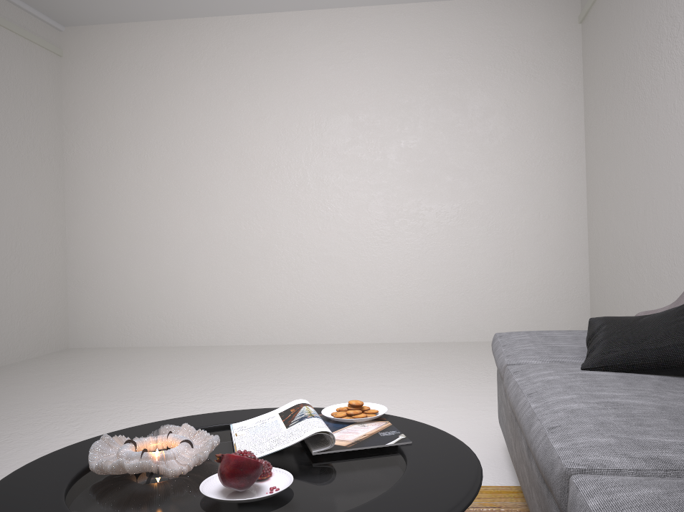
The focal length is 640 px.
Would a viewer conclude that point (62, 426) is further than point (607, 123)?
No

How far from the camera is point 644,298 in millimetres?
4211

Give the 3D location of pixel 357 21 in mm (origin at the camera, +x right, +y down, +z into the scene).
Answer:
(147, -2237, 6038)

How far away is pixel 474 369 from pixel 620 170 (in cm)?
185

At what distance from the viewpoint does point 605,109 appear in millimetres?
5015

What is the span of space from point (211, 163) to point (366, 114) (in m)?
1.59

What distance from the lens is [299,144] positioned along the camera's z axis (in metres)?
6.13

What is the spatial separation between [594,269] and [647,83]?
6.55ft

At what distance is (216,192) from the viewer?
6.26 m

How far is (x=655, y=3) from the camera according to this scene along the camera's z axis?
381 cm

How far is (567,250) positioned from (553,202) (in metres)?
0.46

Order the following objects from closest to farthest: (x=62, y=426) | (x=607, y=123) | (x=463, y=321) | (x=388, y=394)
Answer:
(x=62, y=426) → (x=388, y=394) → (x=607, y=123) → (x=463, y=321)

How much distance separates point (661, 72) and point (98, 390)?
162 inches

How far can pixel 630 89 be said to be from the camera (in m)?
4.36

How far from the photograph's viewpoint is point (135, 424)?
3412 millimetres

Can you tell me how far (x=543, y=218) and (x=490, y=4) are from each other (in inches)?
81.0

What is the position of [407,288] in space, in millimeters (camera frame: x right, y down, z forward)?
(622, 305, 5991)

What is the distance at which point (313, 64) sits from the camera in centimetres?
610

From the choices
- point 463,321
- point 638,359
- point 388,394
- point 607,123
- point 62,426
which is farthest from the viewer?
point 463,321

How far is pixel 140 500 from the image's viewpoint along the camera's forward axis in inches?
45.2

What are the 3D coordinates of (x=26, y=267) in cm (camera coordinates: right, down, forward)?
(-284, 10, 587)

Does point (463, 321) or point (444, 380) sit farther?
point (463, 321)

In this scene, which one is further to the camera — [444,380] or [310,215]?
[310,215]
